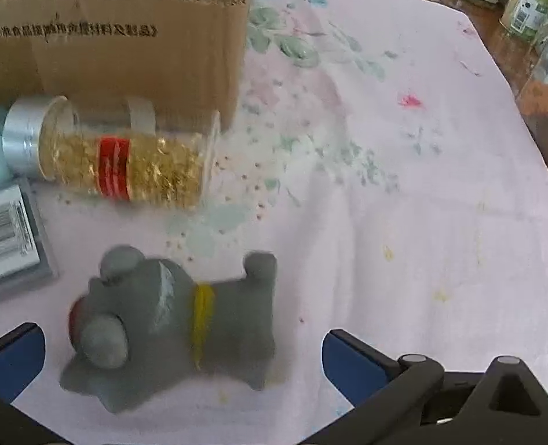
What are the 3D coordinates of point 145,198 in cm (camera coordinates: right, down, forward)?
(-5.4, -1.0, 17.6)

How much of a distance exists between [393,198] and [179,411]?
0.147 m

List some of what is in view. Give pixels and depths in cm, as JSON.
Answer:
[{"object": "table", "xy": [402, 192], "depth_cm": 22.5}]

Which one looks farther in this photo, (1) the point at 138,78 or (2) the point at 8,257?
(1) the point at 138,78

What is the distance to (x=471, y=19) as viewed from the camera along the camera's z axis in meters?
0.395

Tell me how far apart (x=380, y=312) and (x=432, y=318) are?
27 mm

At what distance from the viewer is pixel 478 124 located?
278 mm

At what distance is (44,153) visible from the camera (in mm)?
160

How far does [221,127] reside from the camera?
0.214 m

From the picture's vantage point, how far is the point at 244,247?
188 millimetres

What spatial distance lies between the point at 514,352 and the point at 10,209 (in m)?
0.248

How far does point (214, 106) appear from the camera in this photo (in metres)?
0.199

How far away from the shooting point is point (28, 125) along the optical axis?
0.157 meters

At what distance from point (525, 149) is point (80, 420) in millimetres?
317

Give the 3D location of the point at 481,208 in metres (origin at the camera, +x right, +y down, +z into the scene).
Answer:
(0.122, -0.008, 0.231)

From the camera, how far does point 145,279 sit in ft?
0.419

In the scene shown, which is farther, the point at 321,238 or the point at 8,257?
the point at 321,238

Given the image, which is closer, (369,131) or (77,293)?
(77,293)
